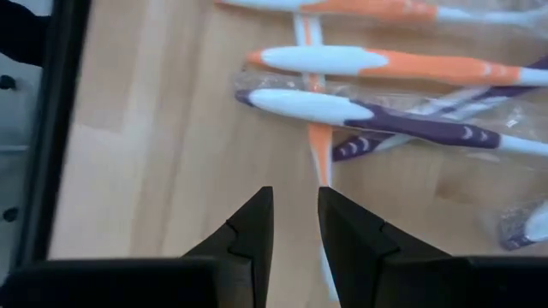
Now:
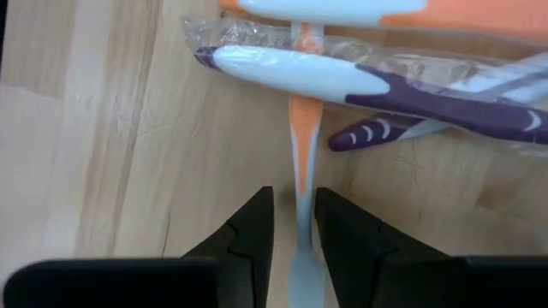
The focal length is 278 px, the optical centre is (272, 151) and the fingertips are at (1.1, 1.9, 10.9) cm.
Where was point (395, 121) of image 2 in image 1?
[371, 138]
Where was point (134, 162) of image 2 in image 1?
[178, 176]
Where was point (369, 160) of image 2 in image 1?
[355, 166]
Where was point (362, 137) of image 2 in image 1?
[349, 150]
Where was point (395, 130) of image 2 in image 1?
[372, 144]
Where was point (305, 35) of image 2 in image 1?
[313, 81]
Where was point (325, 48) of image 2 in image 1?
[327, 90]
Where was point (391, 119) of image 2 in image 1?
[369, 136]
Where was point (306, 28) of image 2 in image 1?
[312, 77]
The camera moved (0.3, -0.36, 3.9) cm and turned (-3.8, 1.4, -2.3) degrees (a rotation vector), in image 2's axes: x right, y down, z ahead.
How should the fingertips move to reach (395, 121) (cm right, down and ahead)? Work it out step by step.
Same point in image 1: (371, 138)
Lens distortion: small
Corrected for the turn = (371, 138) rotated by (3.8, -1.4, 2.3) degrees = (365, 123)
Parallax in x = 365 − 395 = -30 px
Pixels from centre = 365 − 272 = 93 px
Depth = (focal length × move right − pixels from centre × move ahead) ÷ parallax = (278 × 0.3 − 93 × 3.9) ÷ (-30) = (83.4 − 362.7) ÷ (-30) = -279.3 ÷ (-30) = 9.3 cm
Right of the camera = (x − centre x) × depth ÷ focal length = (395 − 272) × 9.3 ÷ 278 = 4.1 cm
Down from the camera = (y − centre y) × depth ÷ focal length = (121 − 151) × 9.3 ÷ 278 = -1.0 cm
Offset = (right, down, depth) − fingertips = (4.1, -1.0, 9.3) − (1.1, 1.9, 10.9) = (3.0, -2.9, -1.6) cm
If I closed now, would that point be between the fingertips? no
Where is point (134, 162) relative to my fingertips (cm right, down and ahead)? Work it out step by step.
Same point in image 1: (178, 176)
Lens distortion: small
Corrected for the turn = (178, 176) rotated by (3.8, -1.4, 2.3) degrees = (170, 154)
Parallax in x = 170 − 134 = 36 px
Pixels from centre = 170 − 272 = -102 px
Depth = (focal length × move right − pixels from centre × move ahead) ÷ parallax = (278 × 0.3 − (-102) × 3.9) ÷ 36 = (83.4 − (-397.8)) ÷ 36 = 481.2 ÷ 36 = 13.4 cm
Right of the camera = (x − centre x) × depth ÷ focal length = (134 − 272) × 13.4 ÷ 278 = -6.7 cm
Down from the camera = (y − centre y) × depth ÷ focal length = (162 − 151) × 13.4 ÷ 278 = 0.5 cm
Offset = (right, down, depth) − fingertips = (-6.7, 0.5, 13.4) − (1.1, 1.9, 10.9) = (-7.8, -1.4, 2.5) cm
If I closed now, would that point be between the fingertips? no
